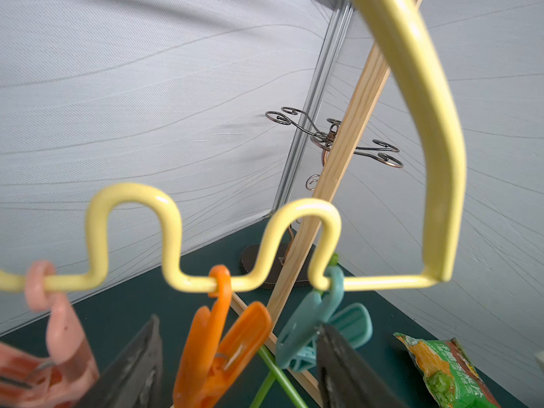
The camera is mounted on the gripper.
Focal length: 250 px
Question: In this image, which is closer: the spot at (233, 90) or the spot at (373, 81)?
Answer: the spot at (373, 81)

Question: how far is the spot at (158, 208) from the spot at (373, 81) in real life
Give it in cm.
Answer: roughly 26.9 centimetres

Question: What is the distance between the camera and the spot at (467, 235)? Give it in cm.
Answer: roughly 56.4 centimetres

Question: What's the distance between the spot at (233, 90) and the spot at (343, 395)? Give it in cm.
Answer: roughly 47.7 centimetres

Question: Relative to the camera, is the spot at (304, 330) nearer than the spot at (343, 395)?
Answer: nope

